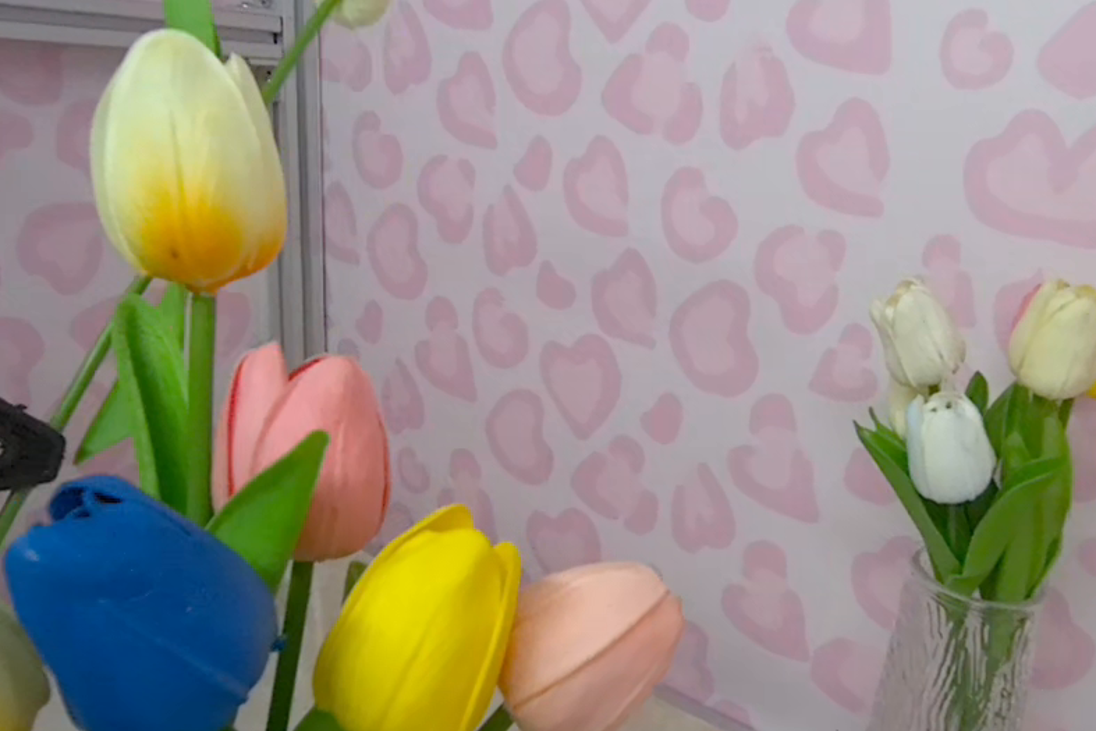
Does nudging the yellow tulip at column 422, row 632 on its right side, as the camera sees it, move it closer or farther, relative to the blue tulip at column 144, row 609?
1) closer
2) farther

1

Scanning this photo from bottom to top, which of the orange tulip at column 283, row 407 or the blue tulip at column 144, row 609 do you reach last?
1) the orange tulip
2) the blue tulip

1

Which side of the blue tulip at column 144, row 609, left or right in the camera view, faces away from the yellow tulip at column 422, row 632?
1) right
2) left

2

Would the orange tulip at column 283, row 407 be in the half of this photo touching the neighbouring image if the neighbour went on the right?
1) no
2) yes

1

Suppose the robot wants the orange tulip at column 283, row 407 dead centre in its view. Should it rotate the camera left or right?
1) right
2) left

2

